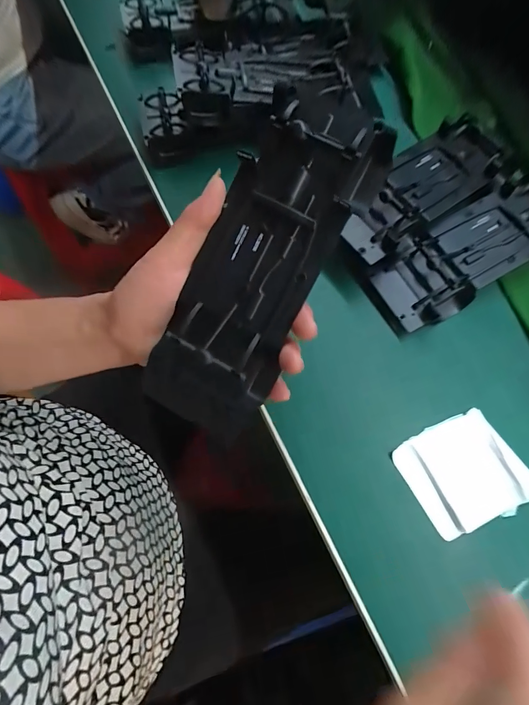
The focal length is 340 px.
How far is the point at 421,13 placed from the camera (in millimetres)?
351

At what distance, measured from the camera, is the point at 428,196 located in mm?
291

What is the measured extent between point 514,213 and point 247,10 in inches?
13.37

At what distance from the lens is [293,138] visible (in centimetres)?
18.0

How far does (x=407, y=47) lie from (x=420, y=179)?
0.166m

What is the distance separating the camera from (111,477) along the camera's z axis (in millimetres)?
325

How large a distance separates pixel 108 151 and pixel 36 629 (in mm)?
760

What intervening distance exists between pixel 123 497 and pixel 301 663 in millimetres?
468

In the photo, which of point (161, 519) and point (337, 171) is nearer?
point (337, 171)

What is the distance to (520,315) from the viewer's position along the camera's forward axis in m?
0.286

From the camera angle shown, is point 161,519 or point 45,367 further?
point 161,519

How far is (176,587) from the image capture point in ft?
1.159

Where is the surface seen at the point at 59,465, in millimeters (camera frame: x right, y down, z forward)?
(-178, 98, 297)

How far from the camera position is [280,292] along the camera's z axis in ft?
0.629

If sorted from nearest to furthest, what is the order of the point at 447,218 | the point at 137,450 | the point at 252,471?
the point at 447,218 < the point at 137,450 < the point at 252,471

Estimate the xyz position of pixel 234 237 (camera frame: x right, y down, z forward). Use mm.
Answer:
(-17, -64, 193)

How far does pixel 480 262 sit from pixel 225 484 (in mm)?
555

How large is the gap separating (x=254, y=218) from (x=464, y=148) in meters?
0.244

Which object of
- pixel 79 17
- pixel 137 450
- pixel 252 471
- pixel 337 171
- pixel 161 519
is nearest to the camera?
pixel 337 171

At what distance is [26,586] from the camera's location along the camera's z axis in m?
0.202

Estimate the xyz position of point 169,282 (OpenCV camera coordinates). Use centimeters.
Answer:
(-5.5, -4.1, 20.0)

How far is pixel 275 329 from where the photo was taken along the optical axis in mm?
196

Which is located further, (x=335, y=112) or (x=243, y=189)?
(x=335, y=112)
